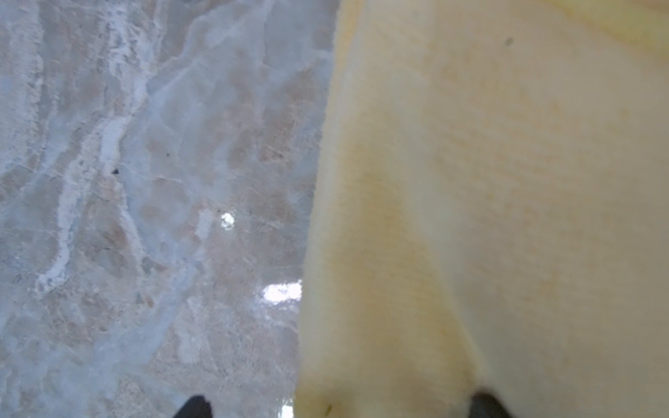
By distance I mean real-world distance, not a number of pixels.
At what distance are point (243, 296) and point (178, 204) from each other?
0.115 ft

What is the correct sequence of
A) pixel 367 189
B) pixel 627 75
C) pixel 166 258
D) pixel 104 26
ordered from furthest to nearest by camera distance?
pixel 166 258, pixel 104 26, pixel 367 189, pixel 627 75

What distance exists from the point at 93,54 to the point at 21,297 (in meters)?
0.114

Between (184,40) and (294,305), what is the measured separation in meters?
0.080

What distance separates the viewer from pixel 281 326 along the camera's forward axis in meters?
0.134

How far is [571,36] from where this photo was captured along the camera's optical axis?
0.065 meters

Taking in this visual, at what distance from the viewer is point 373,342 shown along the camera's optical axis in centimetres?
9.4

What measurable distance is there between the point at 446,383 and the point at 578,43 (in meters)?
0.070

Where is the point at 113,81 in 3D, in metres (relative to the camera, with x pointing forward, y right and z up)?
(0.126, -0.068, 0.037)

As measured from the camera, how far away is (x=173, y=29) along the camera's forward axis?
113 millimetres

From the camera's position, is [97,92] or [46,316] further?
[46,316]

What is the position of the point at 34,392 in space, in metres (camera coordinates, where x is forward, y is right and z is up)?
(0.202, -0.142, -0.081)

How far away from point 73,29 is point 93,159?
3.9 centimetres

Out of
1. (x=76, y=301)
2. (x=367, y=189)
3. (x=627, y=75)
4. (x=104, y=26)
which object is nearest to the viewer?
(x=627, y=75)

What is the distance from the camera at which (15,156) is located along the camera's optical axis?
15.4 cm

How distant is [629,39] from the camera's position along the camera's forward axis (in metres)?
0.064

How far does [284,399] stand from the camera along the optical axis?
144mm

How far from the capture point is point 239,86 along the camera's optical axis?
11.1 cm

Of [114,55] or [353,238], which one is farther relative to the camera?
[114,55]

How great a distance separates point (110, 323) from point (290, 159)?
0.350ft

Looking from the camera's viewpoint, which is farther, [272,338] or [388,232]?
[272,338]

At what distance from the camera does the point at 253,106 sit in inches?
4.38

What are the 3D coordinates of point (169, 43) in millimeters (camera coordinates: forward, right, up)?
(115, -47, 44)
